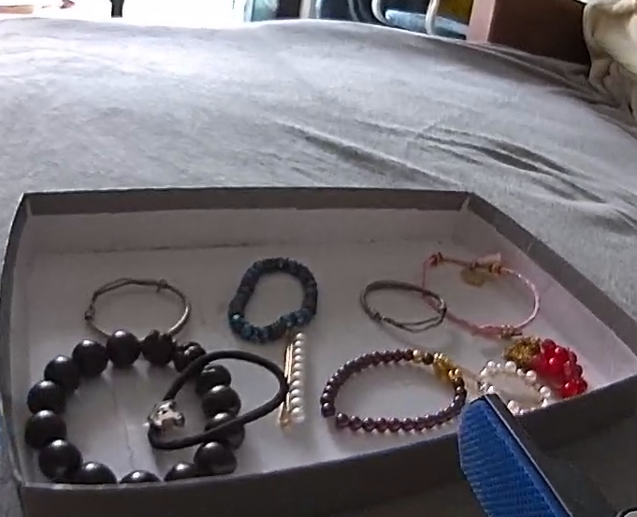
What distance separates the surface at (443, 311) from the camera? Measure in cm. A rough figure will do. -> 31 cm
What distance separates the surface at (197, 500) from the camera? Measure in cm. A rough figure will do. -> 15 cm
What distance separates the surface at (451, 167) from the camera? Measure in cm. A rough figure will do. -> 53 cm
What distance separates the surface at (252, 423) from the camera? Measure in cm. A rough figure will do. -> 22 cm
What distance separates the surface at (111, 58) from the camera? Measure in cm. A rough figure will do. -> 69 cm
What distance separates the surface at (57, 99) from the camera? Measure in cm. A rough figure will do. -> 51 cm
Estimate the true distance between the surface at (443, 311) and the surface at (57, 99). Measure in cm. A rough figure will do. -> 42 cm
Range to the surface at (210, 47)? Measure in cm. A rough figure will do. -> 84 cm
